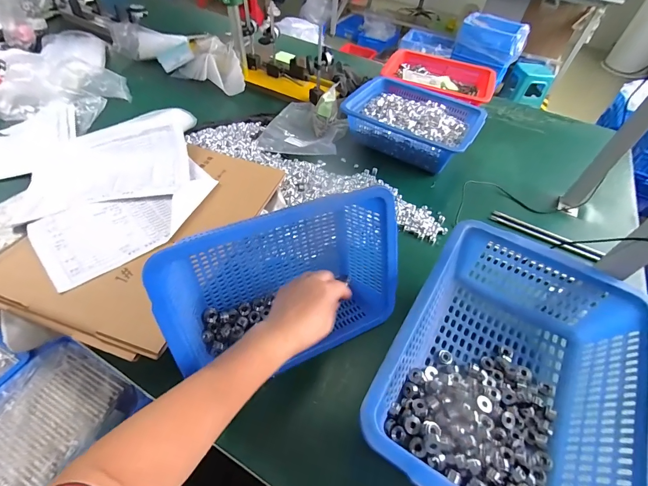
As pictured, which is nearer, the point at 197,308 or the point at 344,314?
the point at 197,308

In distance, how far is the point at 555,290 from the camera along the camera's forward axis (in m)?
0.489

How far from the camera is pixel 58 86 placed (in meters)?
0.804

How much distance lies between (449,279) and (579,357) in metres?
0.204

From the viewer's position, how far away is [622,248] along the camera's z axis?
45.3 centimetres

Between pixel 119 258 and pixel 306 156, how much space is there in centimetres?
45.9

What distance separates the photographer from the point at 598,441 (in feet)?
1.214

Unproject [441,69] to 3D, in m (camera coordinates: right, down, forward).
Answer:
(0.380, -0.563, 1.062)

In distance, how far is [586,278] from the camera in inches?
17.90

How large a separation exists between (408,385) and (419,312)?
0.106 metres

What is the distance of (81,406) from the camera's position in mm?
704

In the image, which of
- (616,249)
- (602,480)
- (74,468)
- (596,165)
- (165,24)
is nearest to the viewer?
(74,468)

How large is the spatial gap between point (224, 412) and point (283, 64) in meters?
0.997

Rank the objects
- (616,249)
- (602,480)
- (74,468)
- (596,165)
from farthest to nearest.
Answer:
(596,165) > (616,249) > (602,480) > (74,468)

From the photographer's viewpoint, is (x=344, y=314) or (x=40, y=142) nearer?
(x=344, y=314)

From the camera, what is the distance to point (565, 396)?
17.71 inches

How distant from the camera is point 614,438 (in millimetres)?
357

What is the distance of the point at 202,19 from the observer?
120.3 cm

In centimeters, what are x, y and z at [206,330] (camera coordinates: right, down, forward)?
(-16.5, 12.3, 46.0)

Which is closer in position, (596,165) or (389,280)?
(389,280)

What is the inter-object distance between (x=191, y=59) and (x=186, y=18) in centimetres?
30.9

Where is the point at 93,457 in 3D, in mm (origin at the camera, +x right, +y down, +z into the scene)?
(-202, 188, 287)

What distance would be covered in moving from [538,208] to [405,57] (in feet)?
2.197
